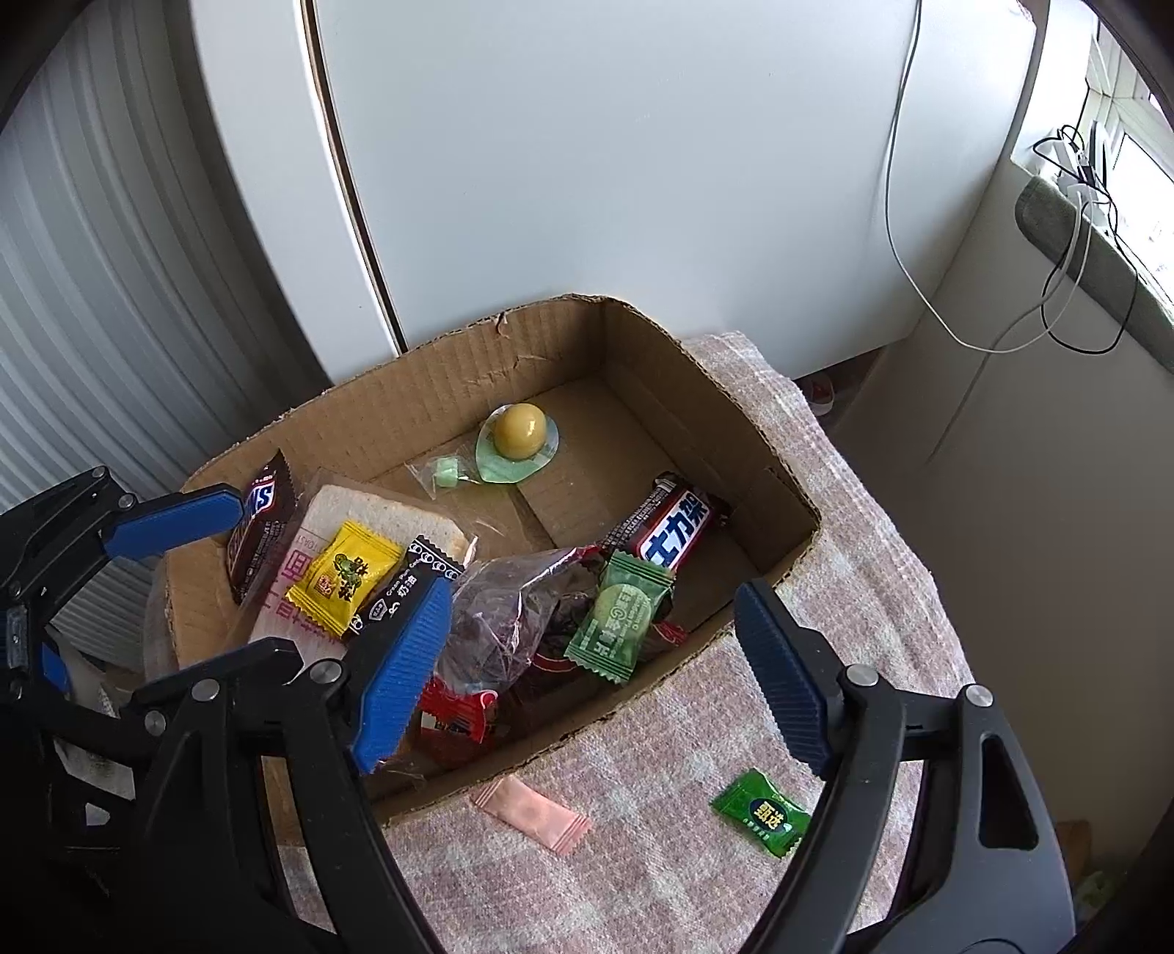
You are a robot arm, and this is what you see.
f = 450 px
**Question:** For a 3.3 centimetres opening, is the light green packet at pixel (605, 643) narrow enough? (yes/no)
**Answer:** Yes

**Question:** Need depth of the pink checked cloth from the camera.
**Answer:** 14.1 centimetres

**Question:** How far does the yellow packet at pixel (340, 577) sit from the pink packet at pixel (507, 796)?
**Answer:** 11.2 centimetres

